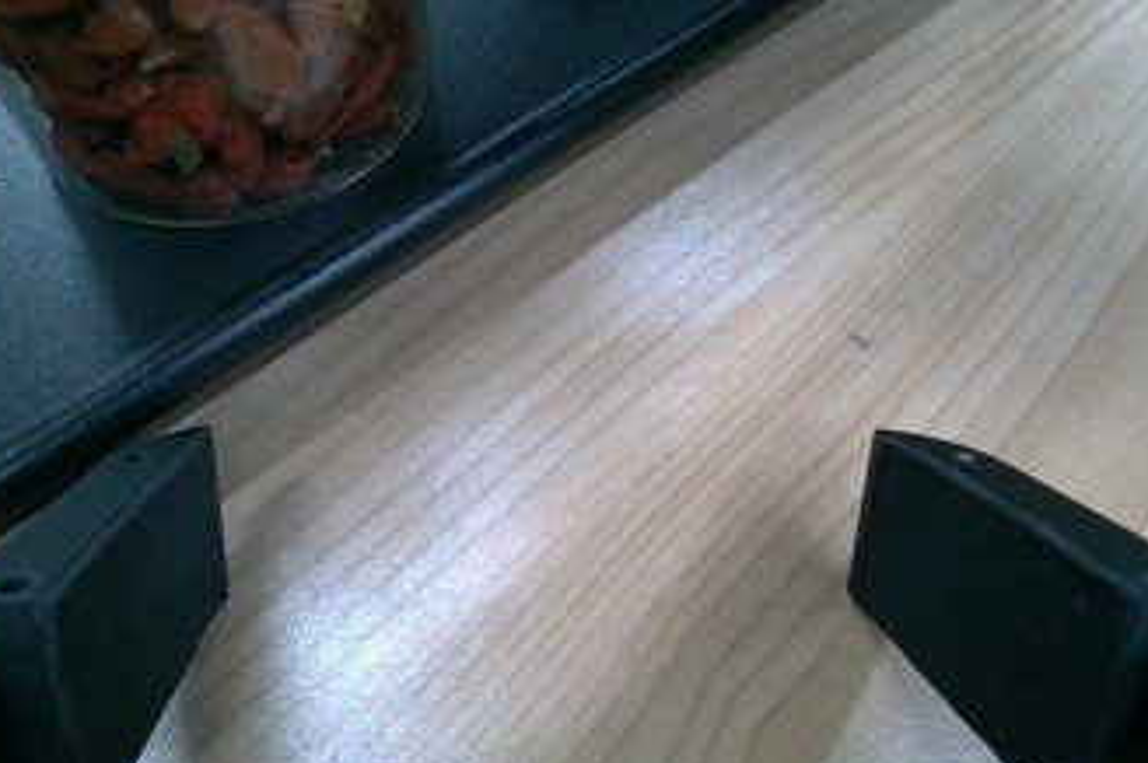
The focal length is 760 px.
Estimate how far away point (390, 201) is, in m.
0.115
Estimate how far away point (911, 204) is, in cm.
13.2
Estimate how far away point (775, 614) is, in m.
0.099
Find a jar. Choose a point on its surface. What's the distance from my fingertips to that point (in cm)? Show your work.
Where the fingertips would meet: pixel (533, 470), depth ≈ 11.4 cm
Jar: pixel (208, 110), depth ≈ 9.8 cm
Forward = object depth - fingertip depth = 9.8 - 11.4 = -1.6 cm
Right of the fingertips ≈ -4.3 cm
Down from the fingertips ≈ -4.8 cm
Distance = √(forward² + right² + down²) = √((-1.6)² + (-4.3)² + (-4.8)²) = 6.6 cm
